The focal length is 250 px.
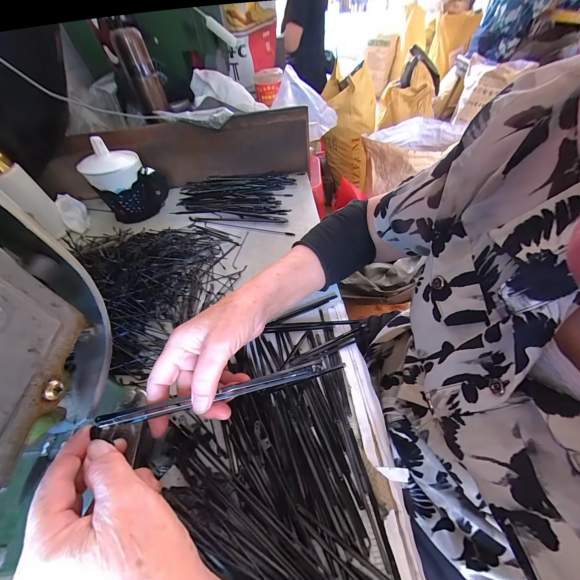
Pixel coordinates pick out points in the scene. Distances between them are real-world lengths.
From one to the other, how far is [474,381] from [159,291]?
354mm

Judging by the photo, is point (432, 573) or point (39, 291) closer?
point (39, 291)

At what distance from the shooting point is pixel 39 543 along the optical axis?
125 mm

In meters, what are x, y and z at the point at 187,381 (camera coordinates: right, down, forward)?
(-0.091, 0.081, 0.221)

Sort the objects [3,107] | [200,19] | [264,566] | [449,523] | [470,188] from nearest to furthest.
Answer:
[264,566] → [470,188] → [449,523] → [3,107] → [200,19]

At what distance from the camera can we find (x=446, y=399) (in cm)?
21.8

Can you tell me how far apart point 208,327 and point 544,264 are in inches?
9.02

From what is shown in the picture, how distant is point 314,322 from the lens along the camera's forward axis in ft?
0.991

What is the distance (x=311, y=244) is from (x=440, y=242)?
131mm

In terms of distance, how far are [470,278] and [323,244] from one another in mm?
146

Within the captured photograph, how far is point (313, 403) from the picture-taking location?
0.249 m

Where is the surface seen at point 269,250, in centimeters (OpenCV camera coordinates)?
(-3.3, -6.3, 40.0)

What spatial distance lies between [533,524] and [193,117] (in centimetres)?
62.8

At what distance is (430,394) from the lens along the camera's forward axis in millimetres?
235

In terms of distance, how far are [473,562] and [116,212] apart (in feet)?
2.250

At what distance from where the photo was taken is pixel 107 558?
0.390 ft

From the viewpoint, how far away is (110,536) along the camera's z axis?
0.125m

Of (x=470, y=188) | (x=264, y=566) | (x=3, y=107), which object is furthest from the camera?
(x=3, y=107)

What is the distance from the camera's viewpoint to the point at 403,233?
27.6cm

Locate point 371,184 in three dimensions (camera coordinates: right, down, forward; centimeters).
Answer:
(37.9, -49.3, 116.8)

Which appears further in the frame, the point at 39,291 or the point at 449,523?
the point at 449,523

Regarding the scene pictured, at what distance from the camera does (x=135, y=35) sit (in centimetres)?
46.7

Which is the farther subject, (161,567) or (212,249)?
(212,249)
